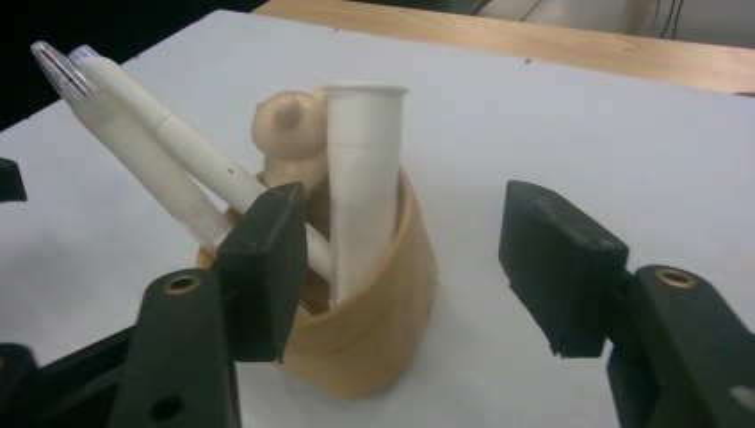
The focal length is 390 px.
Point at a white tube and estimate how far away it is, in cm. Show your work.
Location: (362, 102)
Endpoints: (332, 192), (396, 191)
Span in the image = √((396 − 332)² + (192 − 191)²) = 64 px
Physical span ≈ 2.0 cm
Depth = focal length × physical span ÷ span in the image = 390 × 2.0 ÷ 64 = 12.2 cm
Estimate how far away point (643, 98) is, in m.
0.254
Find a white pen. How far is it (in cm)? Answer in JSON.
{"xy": [205, 163], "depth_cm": 12.0}
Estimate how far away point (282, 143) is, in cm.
12.8
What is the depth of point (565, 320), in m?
0.077
